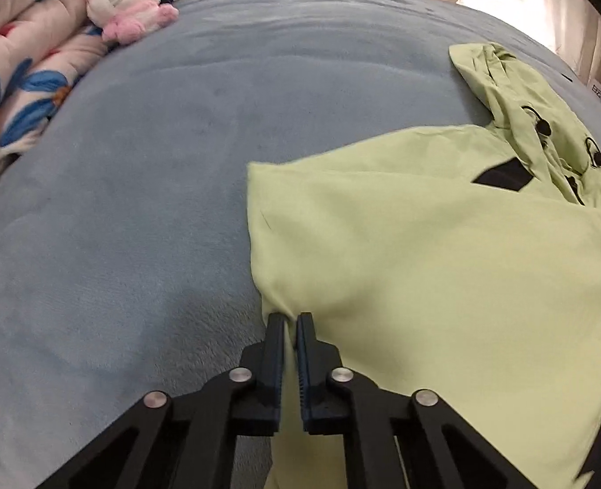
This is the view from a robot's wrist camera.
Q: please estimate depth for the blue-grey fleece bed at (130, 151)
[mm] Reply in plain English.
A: The camera sees the blue-grey fleece bed at (130, 151) at a depth of 194 millimeters.
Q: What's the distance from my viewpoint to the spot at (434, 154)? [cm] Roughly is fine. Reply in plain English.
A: The range from the camera to the spot at (434, 154) is 17 centimeters.
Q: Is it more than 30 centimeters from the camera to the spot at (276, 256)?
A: no
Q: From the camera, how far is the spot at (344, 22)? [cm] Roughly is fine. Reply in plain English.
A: Relative to the camera, the spot at (344, 22) sits at a depth of 32 centimeters.
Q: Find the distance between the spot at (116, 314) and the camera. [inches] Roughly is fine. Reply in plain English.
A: The distance from the camera to the spot at (116, 314) is 5 inches.
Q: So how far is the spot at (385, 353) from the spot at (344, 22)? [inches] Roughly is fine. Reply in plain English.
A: The straight-line distance between the spot at (385, 353) and the spot at (344, 22) is 17 inches.
